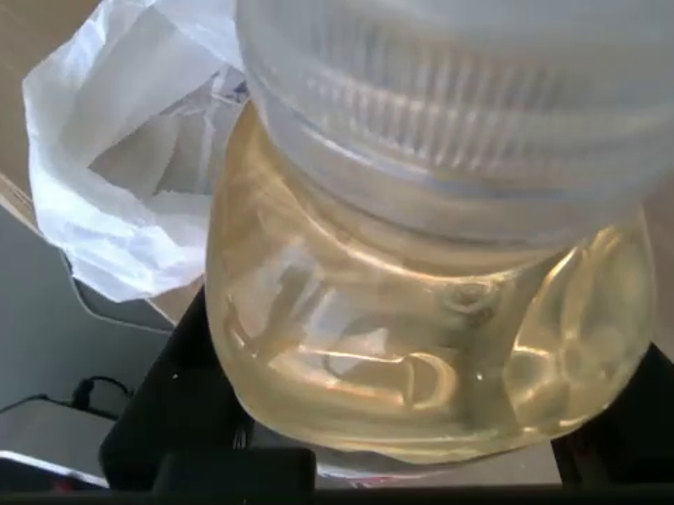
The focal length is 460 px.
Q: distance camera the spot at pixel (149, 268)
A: ~30.1 cm
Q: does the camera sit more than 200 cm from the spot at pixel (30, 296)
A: no
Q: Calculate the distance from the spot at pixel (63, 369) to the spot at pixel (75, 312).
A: ~13.3 cm
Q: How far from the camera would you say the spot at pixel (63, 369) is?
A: ~100.8 cm
